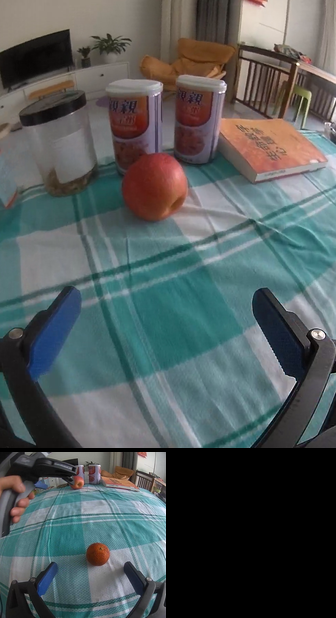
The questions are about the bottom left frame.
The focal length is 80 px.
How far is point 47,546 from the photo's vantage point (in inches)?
5.33

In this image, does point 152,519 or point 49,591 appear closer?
point 49,591

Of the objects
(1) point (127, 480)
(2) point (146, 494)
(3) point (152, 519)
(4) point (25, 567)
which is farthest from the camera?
(1) point (127, 480)

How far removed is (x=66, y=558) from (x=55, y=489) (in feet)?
1.31

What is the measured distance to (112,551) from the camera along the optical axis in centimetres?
11.8

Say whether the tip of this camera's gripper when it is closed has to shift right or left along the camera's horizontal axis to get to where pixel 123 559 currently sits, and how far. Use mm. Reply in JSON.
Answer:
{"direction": "right", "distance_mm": 49}

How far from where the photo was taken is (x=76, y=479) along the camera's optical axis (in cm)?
28.1

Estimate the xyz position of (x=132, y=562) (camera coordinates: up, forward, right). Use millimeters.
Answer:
(-43, 101, 78)

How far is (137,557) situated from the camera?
0.344 ft

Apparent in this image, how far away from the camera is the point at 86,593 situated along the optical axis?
0.268 feet

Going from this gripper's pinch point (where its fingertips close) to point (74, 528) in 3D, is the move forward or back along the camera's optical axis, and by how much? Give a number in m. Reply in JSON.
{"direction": "forward", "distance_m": 0.031}

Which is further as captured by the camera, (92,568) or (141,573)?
(92,568)

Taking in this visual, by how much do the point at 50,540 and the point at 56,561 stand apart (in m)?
0.05

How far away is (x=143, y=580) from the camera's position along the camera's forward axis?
0.168 ft

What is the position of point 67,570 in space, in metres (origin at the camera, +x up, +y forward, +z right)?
(-0.051, 0.105, -0.024)

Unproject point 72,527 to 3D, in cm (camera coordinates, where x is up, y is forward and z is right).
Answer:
(1.4, 15.9, -2.1)

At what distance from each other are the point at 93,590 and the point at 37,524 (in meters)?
0.20

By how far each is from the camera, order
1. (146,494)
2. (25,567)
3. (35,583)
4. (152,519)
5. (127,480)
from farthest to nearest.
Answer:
(127,480)
(146,494)
(152,519)
(25,567)
(35,583)

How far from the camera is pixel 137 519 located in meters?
0.16

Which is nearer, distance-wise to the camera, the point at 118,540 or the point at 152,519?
the point at 118,540

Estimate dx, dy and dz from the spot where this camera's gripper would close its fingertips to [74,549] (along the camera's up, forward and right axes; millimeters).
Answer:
(21, 1, -27)

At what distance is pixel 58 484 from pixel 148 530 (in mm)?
464

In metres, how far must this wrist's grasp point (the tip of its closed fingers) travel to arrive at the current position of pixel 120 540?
0.06

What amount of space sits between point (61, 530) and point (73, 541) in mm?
40

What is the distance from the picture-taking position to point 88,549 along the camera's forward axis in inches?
4.00

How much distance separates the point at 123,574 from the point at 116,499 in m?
0.23

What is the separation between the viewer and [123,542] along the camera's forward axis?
0.13 meters
